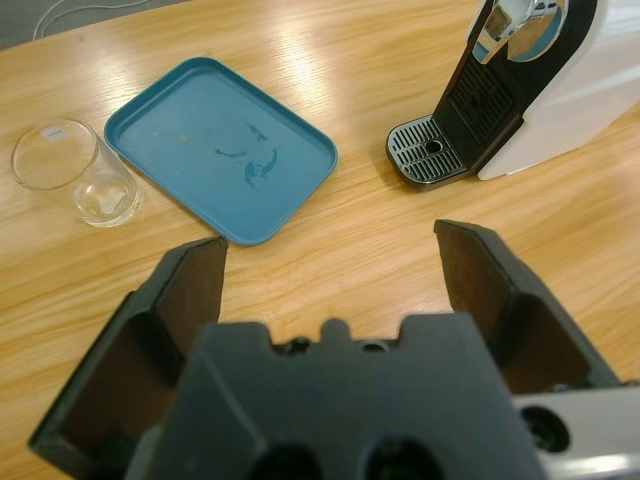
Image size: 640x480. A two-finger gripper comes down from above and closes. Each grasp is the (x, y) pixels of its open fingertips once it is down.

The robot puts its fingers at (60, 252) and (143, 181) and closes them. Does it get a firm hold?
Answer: No

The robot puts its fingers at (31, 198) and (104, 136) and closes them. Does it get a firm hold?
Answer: Yes

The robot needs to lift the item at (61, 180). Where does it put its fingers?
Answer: [[35, 206], [114, 139]]

